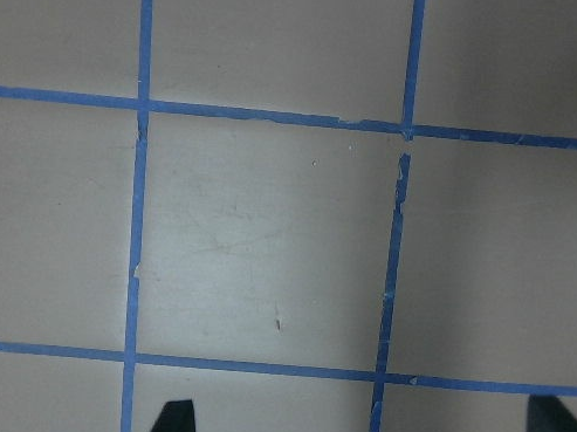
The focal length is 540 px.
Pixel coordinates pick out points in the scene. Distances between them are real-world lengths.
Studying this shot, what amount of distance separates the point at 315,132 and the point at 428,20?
0.141m

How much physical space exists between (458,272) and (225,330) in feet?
0.749

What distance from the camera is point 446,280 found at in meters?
0.506

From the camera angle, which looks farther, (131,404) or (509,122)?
(131,404)

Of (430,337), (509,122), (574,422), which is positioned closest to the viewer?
(574,422)

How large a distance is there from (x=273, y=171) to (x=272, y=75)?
0.086 meters

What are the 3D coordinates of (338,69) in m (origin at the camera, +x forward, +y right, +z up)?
(0.484, 0.045, 0.131)

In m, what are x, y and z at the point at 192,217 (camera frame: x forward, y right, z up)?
(0.508, -0.089, -0.001)

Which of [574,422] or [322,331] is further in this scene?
[322,331]

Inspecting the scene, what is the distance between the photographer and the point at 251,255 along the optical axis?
0.511 meters

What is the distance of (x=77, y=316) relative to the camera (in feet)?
1.728

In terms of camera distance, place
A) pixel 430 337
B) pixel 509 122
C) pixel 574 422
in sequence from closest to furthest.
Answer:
pixel 574 422 < pixel 509 122 < pixel 430 337

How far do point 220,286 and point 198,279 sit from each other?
0.022m

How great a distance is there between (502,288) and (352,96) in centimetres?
23.0

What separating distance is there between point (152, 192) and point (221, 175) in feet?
0.216

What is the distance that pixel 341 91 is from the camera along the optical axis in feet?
1.595

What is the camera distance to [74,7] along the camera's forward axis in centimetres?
48.6

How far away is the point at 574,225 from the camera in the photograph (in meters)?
0.493

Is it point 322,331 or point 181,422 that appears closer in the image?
point 181,422

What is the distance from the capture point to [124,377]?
0.533m

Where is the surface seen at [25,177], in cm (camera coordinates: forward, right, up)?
(50.9, -24.1, 3.6)

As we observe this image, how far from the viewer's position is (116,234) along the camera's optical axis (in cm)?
51.3

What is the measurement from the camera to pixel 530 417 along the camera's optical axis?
0.140 meters
